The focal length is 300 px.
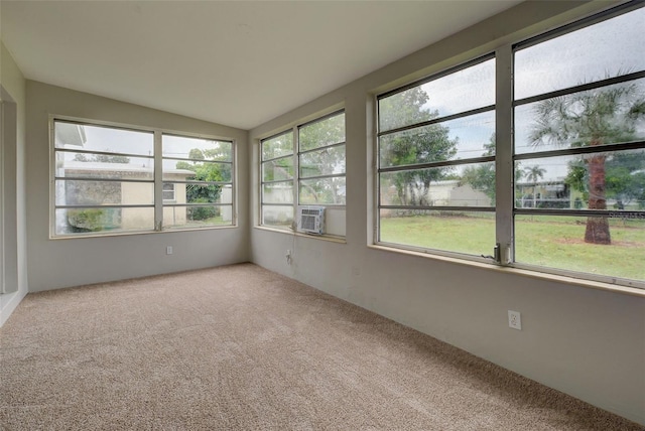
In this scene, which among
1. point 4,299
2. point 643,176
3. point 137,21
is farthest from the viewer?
point 4,299

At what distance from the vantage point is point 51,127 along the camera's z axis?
4.01 metres

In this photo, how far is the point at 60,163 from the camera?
409cm

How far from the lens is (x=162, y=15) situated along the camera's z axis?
2344 millimetres

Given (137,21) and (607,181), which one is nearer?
(607,181)

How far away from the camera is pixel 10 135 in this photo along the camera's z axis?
334 centimetres

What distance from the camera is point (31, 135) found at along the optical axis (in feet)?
12.4

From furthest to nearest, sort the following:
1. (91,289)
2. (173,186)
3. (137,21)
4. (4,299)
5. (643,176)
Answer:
1. (173,186)
2. (91,289)
3. (4,299)
4. (137,21)
5. (643,176)

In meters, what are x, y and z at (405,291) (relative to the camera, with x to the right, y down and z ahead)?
(0.79, 0.72, 2.82)

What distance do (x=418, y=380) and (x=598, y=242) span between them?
1424 millimetres

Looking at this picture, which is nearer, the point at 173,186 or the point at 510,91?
the point at 510,91

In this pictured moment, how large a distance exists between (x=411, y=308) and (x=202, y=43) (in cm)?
310

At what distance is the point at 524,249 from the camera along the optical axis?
2.14 meters

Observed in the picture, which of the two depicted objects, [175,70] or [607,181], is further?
[175,70]

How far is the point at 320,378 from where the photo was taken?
6.60 ft

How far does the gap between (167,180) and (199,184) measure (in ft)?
1.64

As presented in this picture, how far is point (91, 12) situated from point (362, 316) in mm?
3552

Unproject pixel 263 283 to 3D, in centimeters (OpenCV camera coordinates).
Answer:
(-85, 98, 427)

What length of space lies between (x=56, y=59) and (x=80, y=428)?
357 centimetres

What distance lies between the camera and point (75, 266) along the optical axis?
13.5 ft

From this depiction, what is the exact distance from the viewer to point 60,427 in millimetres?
1576

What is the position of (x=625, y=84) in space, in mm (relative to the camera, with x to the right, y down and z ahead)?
(1769, -768, 1736)

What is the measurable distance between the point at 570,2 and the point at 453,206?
149 centimetres
